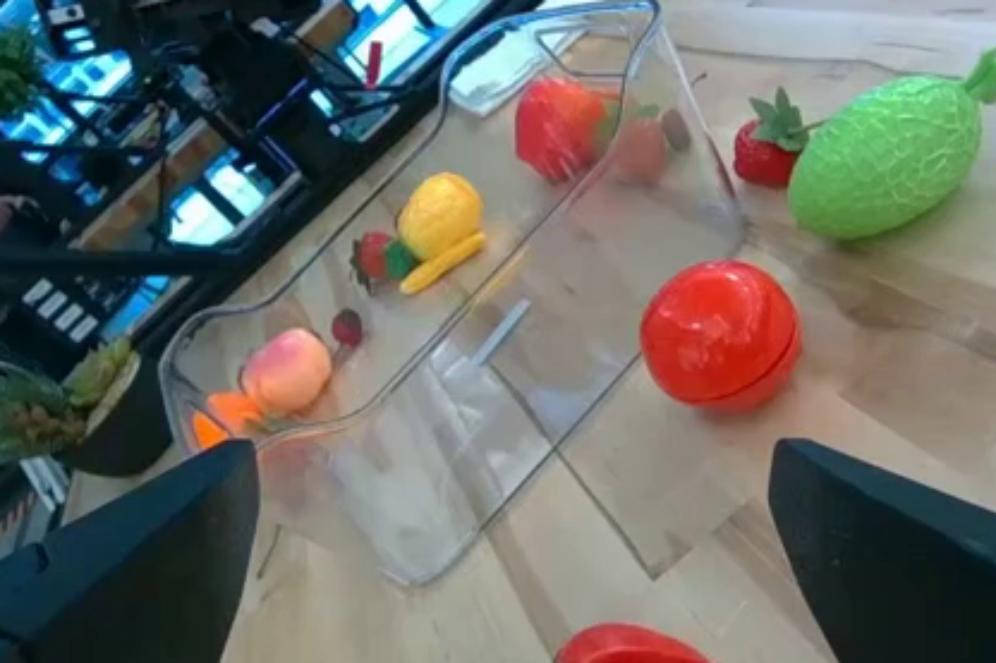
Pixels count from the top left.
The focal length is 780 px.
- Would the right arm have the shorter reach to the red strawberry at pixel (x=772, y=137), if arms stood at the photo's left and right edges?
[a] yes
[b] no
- [a]
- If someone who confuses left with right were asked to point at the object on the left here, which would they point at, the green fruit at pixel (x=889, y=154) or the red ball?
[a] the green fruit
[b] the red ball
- [a]
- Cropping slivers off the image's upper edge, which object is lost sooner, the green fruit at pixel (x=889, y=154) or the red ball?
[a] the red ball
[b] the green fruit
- [b]
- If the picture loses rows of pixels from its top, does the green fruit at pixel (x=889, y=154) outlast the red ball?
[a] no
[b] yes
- [a]
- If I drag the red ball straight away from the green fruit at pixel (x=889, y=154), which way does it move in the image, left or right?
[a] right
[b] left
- [b]
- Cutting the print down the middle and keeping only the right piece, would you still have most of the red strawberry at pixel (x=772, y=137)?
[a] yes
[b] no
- [a]
